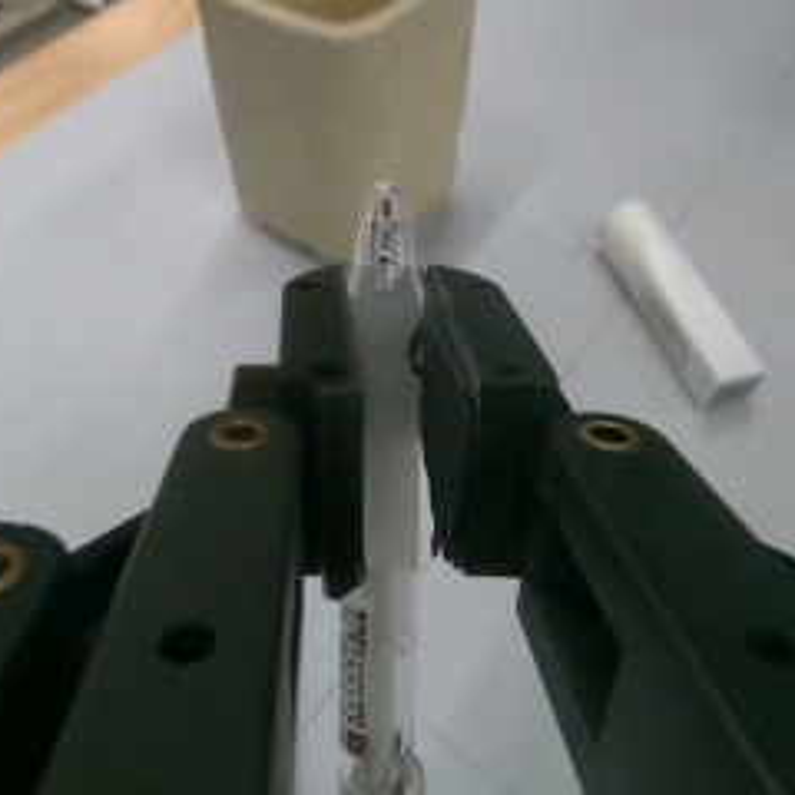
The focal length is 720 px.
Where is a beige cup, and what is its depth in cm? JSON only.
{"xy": [339, 101], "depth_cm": 23.7}
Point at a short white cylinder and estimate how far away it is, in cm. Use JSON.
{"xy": [680, 299], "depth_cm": 26.5}
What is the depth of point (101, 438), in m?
0.27
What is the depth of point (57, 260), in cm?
32.3
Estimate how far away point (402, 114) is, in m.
0.26
